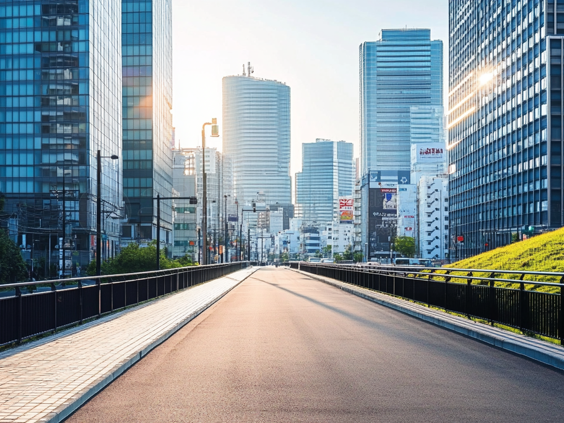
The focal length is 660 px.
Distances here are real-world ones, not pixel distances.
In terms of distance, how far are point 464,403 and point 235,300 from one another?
62.1ft

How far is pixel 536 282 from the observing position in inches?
472

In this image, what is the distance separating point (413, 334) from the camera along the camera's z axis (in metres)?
13.7

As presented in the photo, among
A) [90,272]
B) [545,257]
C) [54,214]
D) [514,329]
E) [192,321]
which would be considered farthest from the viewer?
[54,214]

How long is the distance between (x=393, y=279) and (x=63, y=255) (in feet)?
120

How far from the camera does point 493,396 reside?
7.69 m

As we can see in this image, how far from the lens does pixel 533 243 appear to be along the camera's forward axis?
27.1 m

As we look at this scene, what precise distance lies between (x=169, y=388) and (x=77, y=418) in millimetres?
1650

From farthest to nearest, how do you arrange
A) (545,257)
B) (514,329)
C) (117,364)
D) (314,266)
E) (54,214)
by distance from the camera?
(54,214) > (314,266) > (545,257) > (514,329) > (117,364)

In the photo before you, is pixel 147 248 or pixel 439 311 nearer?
pixel 439 311

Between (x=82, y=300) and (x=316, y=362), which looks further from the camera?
(x=82, y=300)

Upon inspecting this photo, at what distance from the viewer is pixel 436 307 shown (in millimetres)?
19441

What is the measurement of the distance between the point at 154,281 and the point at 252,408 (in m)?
17.5

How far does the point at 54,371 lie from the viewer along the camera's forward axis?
349 inches

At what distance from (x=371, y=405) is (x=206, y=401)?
1843 mm

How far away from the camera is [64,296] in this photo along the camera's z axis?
46.4 ft

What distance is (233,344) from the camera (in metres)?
12.4

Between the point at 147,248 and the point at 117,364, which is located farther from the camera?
the point at 147,248

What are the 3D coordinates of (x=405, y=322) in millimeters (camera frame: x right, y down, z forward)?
(3011, 2724, 16174)

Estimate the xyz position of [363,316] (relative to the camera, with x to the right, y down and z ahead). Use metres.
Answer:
(2.24, 2.87, 18.15)

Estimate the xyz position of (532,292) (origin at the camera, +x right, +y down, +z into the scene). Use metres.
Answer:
(4.77, 1.55, 12.59)

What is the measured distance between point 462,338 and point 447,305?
4970 millimetres

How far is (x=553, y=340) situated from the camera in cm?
1193
